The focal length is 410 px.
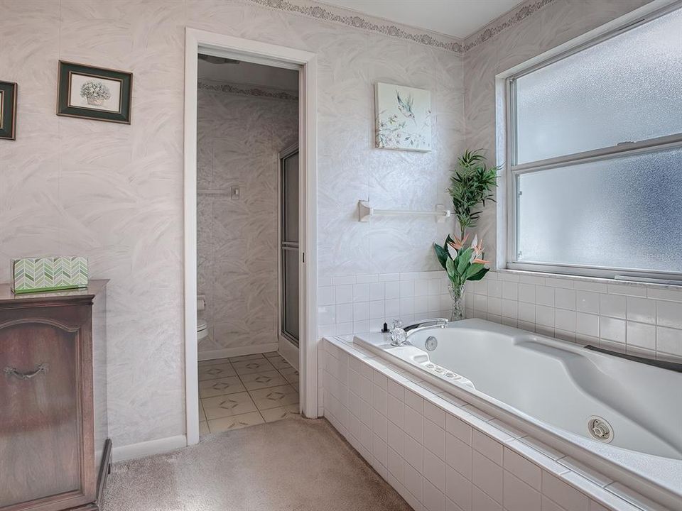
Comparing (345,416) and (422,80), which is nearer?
(345,416)

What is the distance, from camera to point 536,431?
119cm

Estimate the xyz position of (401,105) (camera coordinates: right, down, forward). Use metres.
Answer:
(0.39, -0.96, 2.60)

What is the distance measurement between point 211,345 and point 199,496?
6.75ft

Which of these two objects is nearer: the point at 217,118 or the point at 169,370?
the point at 169,370

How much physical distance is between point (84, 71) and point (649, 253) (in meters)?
2.78

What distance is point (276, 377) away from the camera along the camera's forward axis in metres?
3.17

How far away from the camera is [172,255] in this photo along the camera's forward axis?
207 centimetres

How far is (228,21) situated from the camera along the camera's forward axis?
7.11 feet

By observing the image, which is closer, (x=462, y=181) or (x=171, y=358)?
(x=171, y=358)

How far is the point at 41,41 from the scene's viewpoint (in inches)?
71.2

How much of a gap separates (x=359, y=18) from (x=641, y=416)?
100 inches

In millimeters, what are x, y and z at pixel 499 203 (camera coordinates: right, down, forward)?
(1029, -340, 2641)

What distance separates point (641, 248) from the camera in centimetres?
196

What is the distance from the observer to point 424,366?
1.75m

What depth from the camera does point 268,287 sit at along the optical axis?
3.89m

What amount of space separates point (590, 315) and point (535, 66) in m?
1.50

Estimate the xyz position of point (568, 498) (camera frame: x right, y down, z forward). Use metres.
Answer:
(0.55, 0.59, 0.99)

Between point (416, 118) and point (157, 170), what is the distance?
162 centimetres

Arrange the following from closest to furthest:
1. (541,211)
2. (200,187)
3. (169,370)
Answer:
(169,370) < (541,211) < (200,187)

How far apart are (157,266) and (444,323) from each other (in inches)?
63.7

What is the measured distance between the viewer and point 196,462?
6.48 ft

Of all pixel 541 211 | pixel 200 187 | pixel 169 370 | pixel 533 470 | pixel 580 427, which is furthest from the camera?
pixel 200 187
